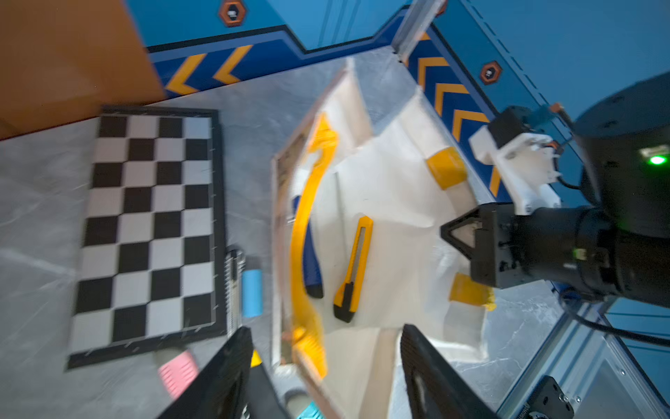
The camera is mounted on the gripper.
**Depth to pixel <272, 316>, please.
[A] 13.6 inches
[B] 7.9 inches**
A

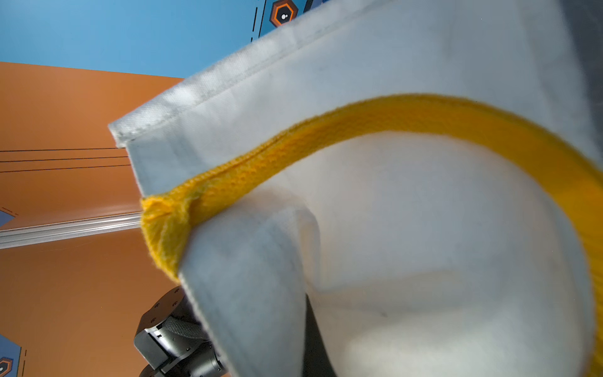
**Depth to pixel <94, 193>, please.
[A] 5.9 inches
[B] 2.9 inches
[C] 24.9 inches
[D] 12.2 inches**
C

